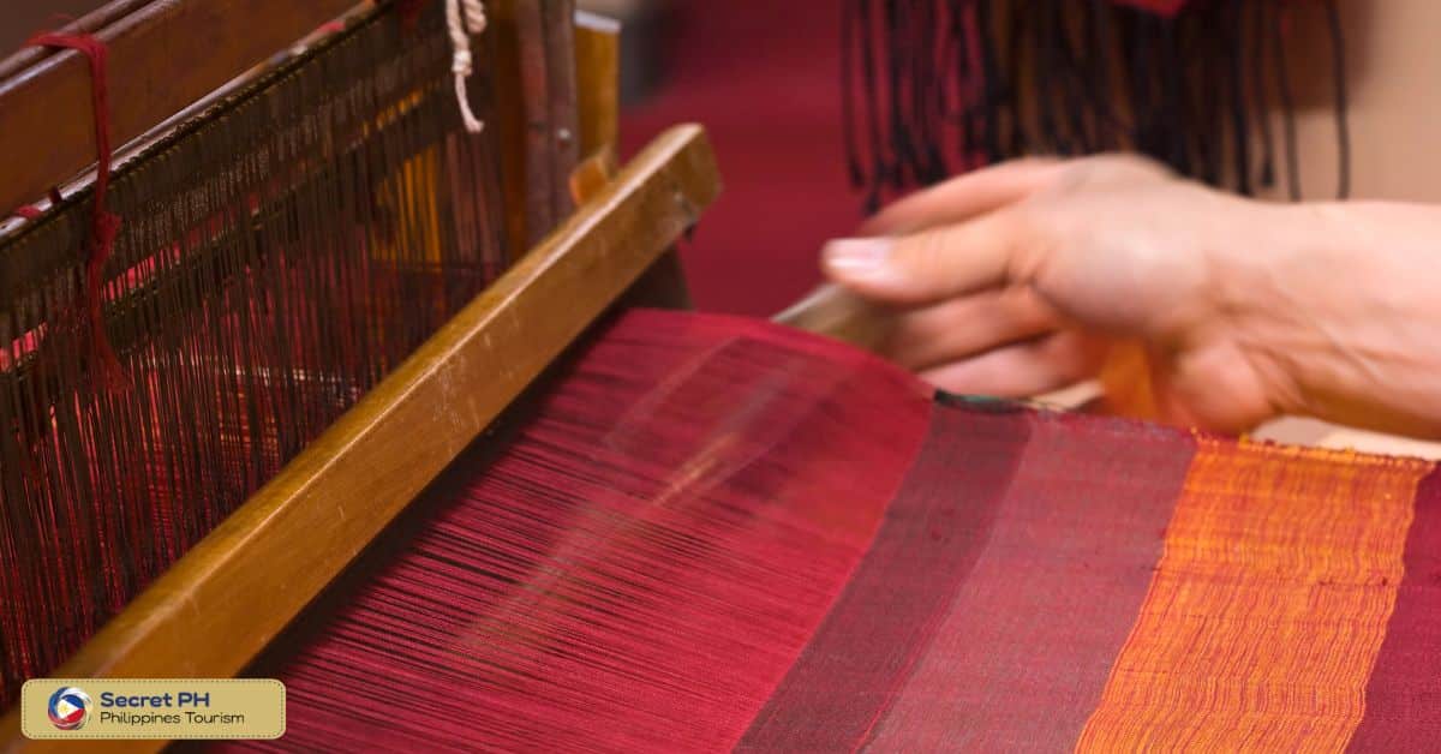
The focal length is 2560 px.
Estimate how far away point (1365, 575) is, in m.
1.109
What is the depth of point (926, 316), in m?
1.287
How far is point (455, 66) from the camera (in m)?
1.160
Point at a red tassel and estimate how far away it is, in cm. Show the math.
Pixel: (102, 184)
Edges: (85, 34), (108, 382)
Apparent size = √((108 - 85)² + (382 - 34)²) = 349 px
Actual size ≈ 13.0 cm
Depth = focal length × actual size / apparent size = 2560 × 13.0 / 349 = 95.4 cm
